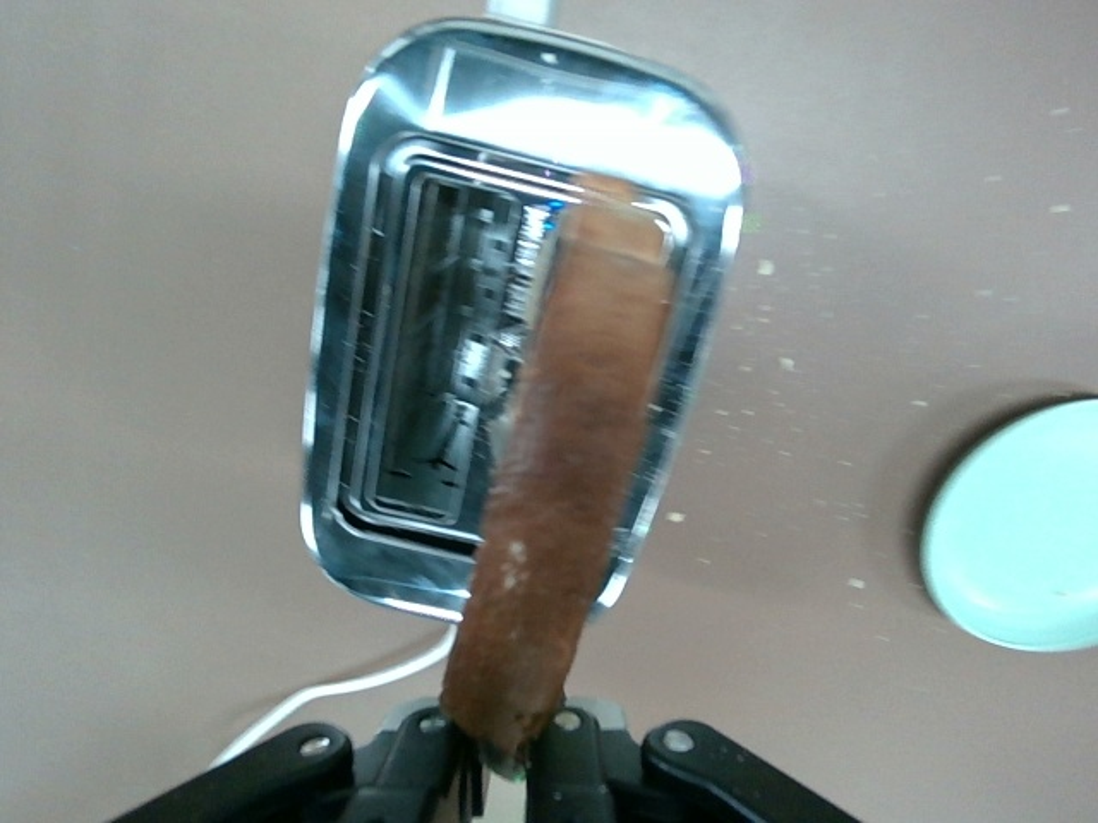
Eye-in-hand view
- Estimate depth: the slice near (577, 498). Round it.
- Roughly 3 in.
